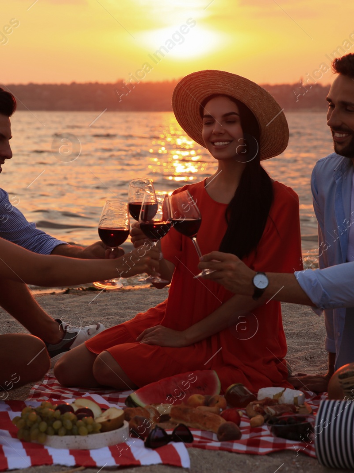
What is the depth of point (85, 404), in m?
3.66
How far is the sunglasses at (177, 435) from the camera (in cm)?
337.9
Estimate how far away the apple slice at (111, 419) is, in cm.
343.4
